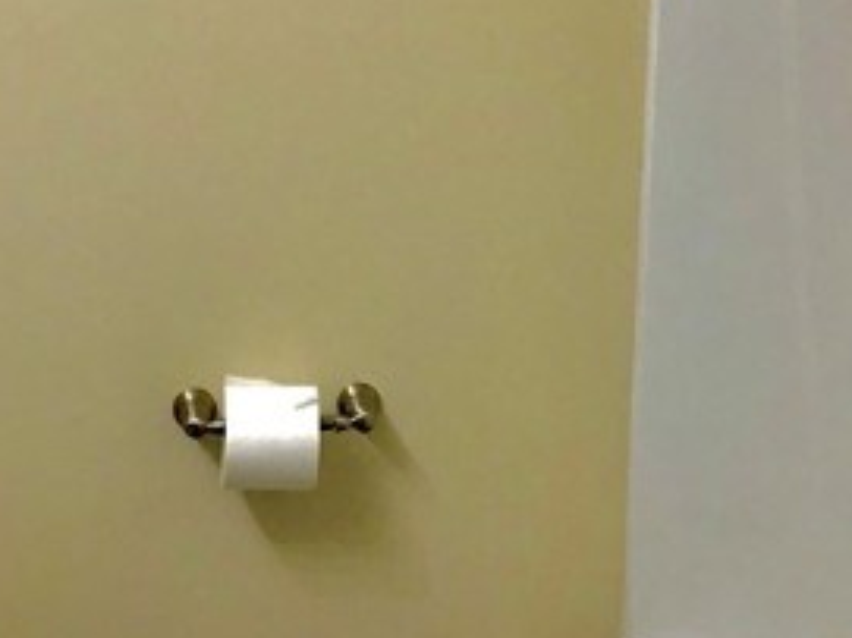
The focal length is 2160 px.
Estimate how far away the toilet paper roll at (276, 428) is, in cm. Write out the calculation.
Edge pixels: (269, 380), (269, 492)
Real size ~ 12.6 cm
Apparent size = 492 - 380 = 112 px
Depth = focal length * real size / apparent size = 2160 * 12.6 / 112 = 243.0 cm
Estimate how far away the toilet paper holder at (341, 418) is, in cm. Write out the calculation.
Edge pixels: (171, 416), (382, 411)
Real size ~ 23.8 cm
Apparent size = sqrt((382 - 171)**2 + (416 - 411)**2) = 211 px
Depth = focal length * real size / apparent size = 2160 * 23.8 / 211 = 243.6 cm
